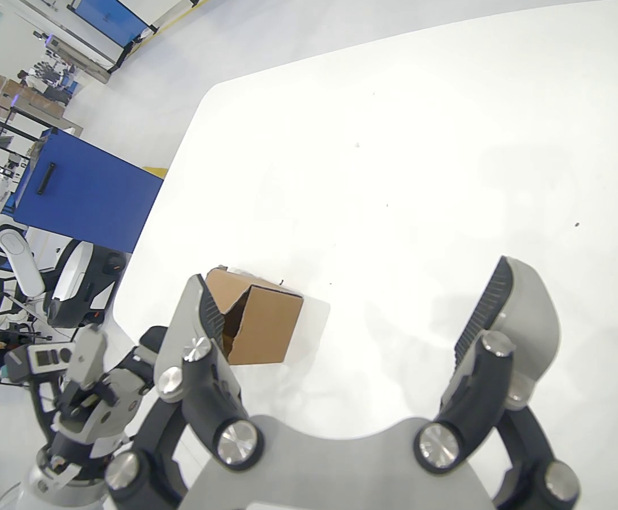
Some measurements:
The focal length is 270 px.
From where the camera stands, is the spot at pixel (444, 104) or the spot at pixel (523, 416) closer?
the spot at pixel (523, 416)
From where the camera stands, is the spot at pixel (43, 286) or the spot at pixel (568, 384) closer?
the spot at pixel (568, 384)
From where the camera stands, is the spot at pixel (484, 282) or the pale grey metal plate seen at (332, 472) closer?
the pale grey metal plate seen at (332, 472)
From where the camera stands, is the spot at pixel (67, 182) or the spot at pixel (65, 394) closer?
the spot at pixel (65, 394)
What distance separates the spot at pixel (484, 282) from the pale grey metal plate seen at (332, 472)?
9 inches
